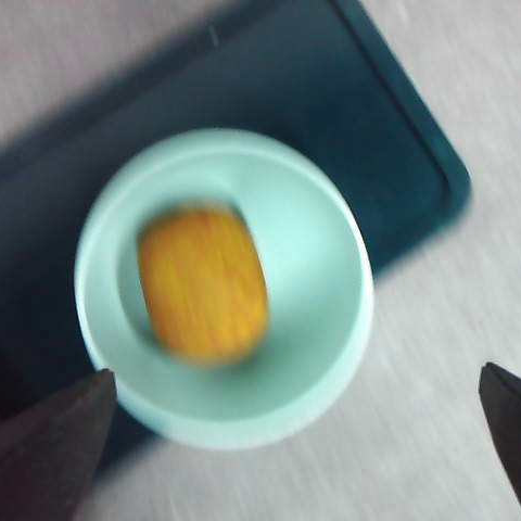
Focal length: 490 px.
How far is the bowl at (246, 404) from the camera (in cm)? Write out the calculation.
Actual span: about 12.3 cm
Edges: (81, 331), (363, 248)
Span in pixels = sqrt((363 - 81)^2 + (331 - 248)^2) = 294 px
Depth = focal length * actual span / span in pixels = 490 * 12.3 / 294 = 20.5 cm
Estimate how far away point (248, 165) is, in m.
0.225
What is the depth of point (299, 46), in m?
0.273
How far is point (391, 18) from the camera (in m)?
0.282
